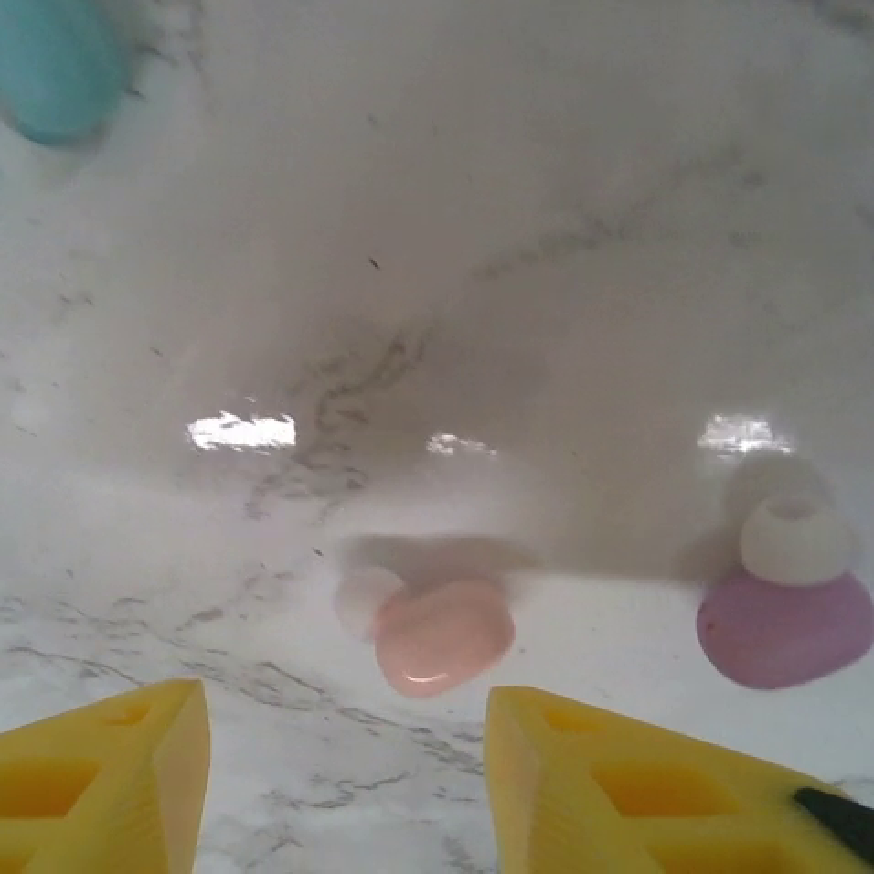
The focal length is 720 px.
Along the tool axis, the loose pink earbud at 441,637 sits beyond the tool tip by 0.7 in.
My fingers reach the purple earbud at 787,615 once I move 2.2 in right, 0.5 in up and 0.1 in forward.
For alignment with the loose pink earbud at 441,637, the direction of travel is right.
